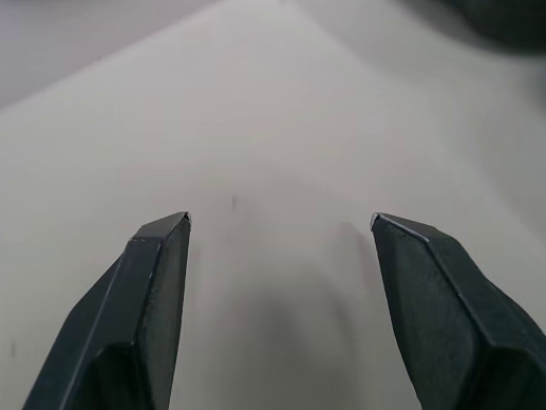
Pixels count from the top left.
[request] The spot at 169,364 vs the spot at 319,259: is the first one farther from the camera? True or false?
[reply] false
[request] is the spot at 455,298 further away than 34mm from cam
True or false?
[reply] true
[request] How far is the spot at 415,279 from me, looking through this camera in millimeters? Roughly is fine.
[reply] around 81mm
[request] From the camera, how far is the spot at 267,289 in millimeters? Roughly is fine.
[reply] around 106mm
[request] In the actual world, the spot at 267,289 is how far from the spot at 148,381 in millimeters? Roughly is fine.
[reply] around 48mm
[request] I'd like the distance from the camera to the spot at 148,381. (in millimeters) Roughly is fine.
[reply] around 62mm
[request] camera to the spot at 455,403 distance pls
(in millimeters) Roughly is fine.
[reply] around 67mm
